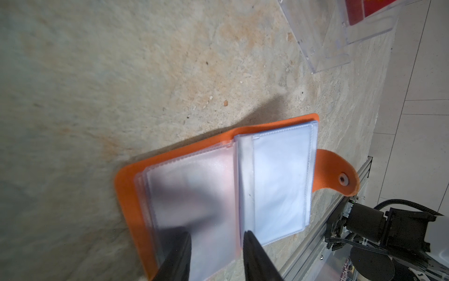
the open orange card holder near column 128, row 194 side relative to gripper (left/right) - left
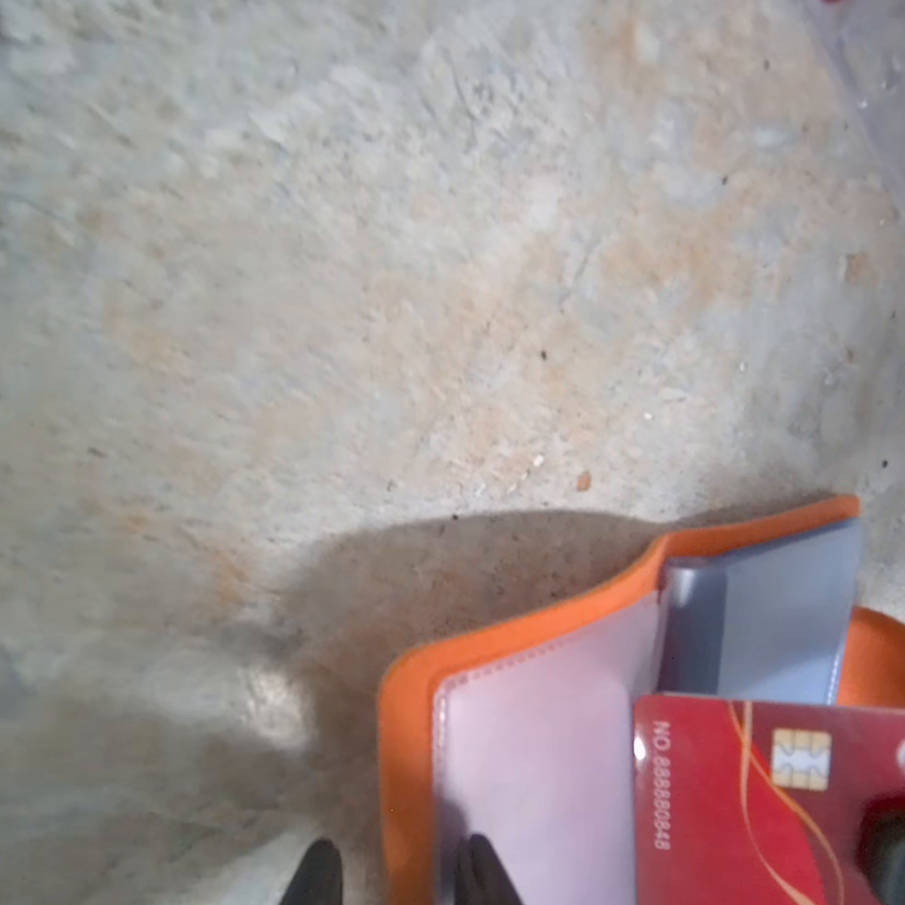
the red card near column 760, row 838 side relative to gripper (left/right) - right
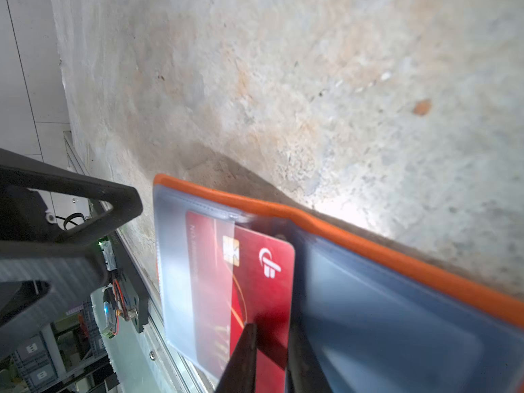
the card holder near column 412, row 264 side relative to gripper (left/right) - right
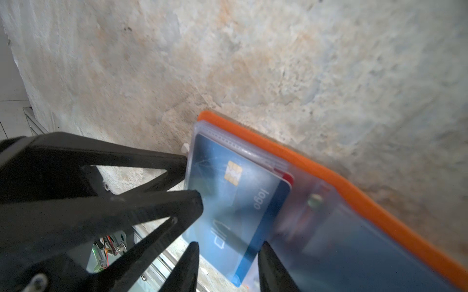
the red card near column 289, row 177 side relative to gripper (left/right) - right
